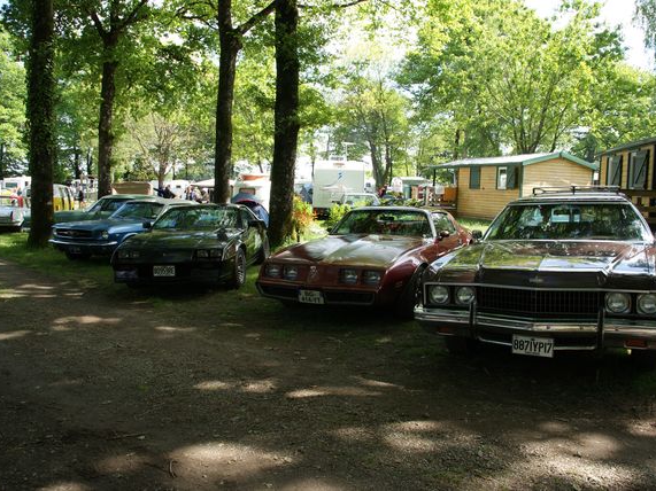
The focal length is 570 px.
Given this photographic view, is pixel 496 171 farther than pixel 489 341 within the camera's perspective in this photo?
Yes

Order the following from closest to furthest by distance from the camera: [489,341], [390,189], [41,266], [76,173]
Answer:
1. [489,341]
2. [41,266]
3. [390,189]
4. [76,173]

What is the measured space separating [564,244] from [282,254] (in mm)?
3422

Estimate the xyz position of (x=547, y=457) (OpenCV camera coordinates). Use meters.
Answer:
(1.30, 1.26, 3.38)

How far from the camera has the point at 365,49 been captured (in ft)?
70.3

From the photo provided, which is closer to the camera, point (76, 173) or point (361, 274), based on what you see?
point (361, 274)

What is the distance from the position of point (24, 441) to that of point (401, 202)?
25.3 meters

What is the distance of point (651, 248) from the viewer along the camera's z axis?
5.17 m

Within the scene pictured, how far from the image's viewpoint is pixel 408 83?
43619 millimetres

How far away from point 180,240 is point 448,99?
2770cm

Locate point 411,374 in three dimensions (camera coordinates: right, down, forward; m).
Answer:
(0.74, 1.14, 5.03)

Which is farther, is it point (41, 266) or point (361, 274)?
point (41, 266)

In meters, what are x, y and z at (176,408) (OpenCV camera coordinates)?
(-1.09, 1.18, 4.14)

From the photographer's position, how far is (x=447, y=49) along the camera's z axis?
35.6 meters

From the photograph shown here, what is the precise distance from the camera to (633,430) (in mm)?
3797

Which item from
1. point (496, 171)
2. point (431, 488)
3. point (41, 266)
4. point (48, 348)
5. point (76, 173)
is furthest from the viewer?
point (76, 173)

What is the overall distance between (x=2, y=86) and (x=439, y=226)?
4764cm

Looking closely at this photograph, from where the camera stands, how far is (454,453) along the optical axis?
3409mm

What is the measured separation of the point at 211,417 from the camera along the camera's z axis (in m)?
3.98

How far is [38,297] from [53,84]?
754 centimetres

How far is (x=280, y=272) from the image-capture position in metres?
7.02

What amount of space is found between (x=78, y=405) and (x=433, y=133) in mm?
49010

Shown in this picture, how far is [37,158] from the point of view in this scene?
45.2ft
